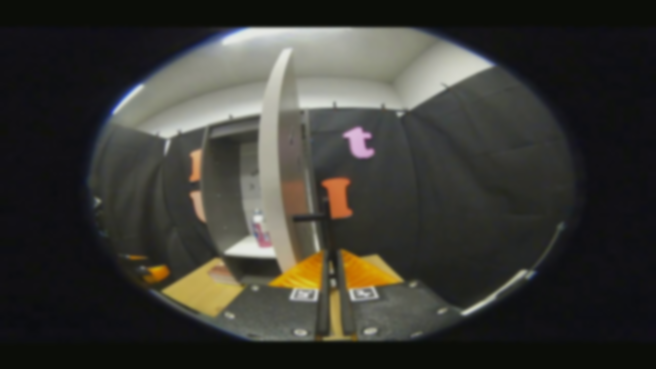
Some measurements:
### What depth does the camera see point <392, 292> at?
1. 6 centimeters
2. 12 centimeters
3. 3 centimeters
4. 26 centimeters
1

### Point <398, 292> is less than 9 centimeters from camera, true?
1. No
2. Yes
2

